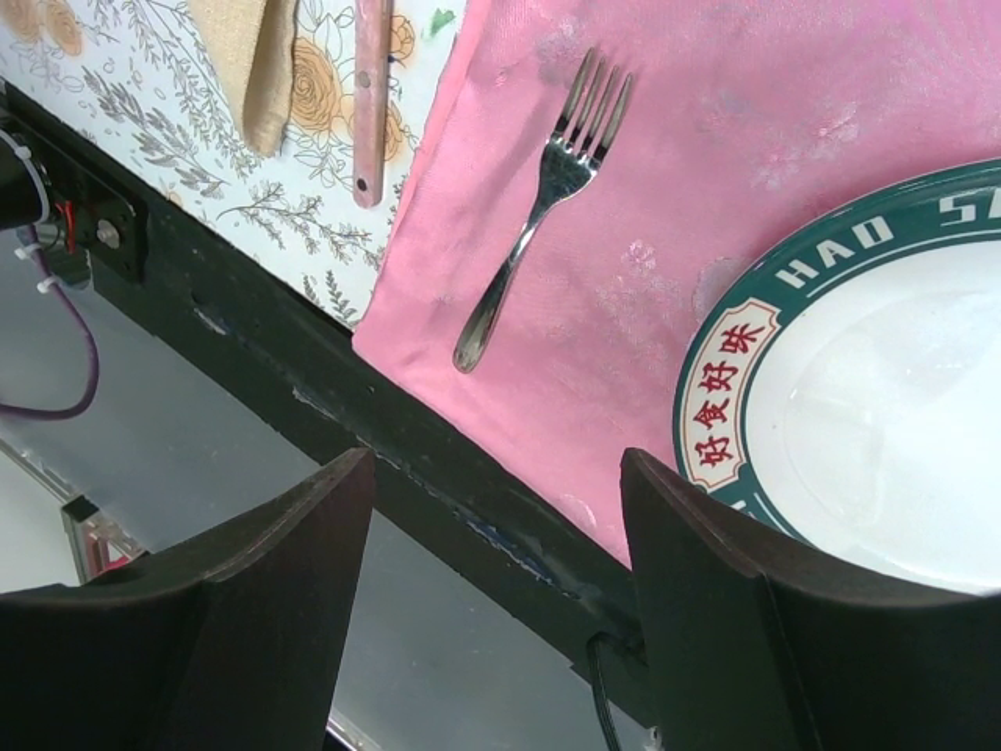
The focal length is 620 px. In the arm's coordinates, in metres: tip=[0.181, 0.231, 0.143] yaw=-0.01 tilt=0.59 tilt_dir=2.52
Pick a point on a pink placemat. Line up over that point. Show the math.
Pink placemat: pixel (776, 110)
Spot straight below the gripper: (651, 286)
Offset right in the picture ≈ 0.033 m
Offset up in the picture ≈ 0.066 m
Picture right, in the arm's axes = (cos(yaw), sin(yaw)) = (cos(-0.01), sin(-0.01)) = (1.000, -0.010)
Picture up, in the arm's axes = (-sin(yaw), cos(yaw)) = (0.010, 1.000)
Move = offset right × picture right + offset up × picture up = 0.033 × (1.000, -0.010) + 0.066 × (0.010, 1.000) = (0.034, 0.066) m
Target = tip + move = (0.181, 0.231) + (0.034, 0.066) = (0.215, 0.297) m
Distance to move = √(0.034² + 0.066²) = 0.074 m
Lined up already (within 0.02 m)? 0.074 ≥ 0.02, so no
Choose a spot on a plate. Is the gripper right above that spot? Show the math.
Plate: pixel (839, 398)
Spot straight below the gripper: (651, 286)
Offset right in the picture ≈ 0.075 m
Offset up in the picture ≈ -0.029 m
Picture right, in the arm's axes = (cos(yaw), sin(yaw)) = (cos(-0.01), sin(-0.01)) = (1.000, -0.010)
Picture up, in the arm's axes = (-sin(yaw), cos(yaw)) = (0.010, 1.000)
Move = offset right × picture right + offset up × picture up = 0.075 × (1.000, -0.010) + (-0.029) × (0.010, 1.000) = (0.075, -0.030) m
Target = tip + move = (0.181, 0.231) + (0.075, -0.030) = (0.256, 0.201) m
Distance to move = √(0.075² + (-0.030)²) = 0.081 m
Lined up (within 0.02 m)? 0.081 ≥ 0.02, so no
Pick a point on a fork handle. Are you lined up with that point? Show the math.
Fork handle: pixel (477, 329)
Spot straight below the gripper: (651, 286)
Offset right in the picture ≈ -0.081 m
Offset up in the picture ≈ -0.038 m
Picture right, in the arm's axes = (cos(yaw), sin(yaw)) = (cos(-0.01), sin(-0.01)) = (1.000, -0.010)
Picture up, in the arm's axes = (-sin(yaw), cos(yaw)) = (0.010, 1.000)
Move = offset right × picture right + offset up × picture up = -0.081 × (1.000, -0.010) + (-0.038) × (0.010, 1.000) = (-0.081, -0.037) m
Target = tip + move = (0.181, 0.231) + (-0.081, -0.037) = (0.100, 0.194) m
Distance to move = √((-0.081)² + (-0.037)²) = 0.089 m
Lined up (within 0.02 m)? 0.089 ≥ 0.02, so no
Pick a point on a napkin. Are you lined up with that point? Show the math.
Napkin: pixel (247, 35)
Spot straight below the gripper: (651, 286)
Offset right in the picture ≈ -0.195 m
Offset up in the picture ≈ 0.085 m
Picture right, in the arm's axes = (cos(yaw), sin(yaw)) = (cos(-0.01), sin(-0.01)) = (1.000, -0.010)
Picture up, in the arm's axes = (-sin(yaw), cos(yaw)) = (0.010, 1.000)
Move = offset right × picture right + offset up × picture up = -0.195 × (1.000, -0.010) + 0.085 × (0.010, 1.000) = (-0.194, 0.087) m
Target = tip + move = (0.181, 0.231) + (-0.194, 0.087) = (-0.013, 0.318) m
Distance to move = √((-0.194)² + 0.087²) = 0.213 m
Lined up (within 0.02 m)? 0.213 ≥ 0.02, so no
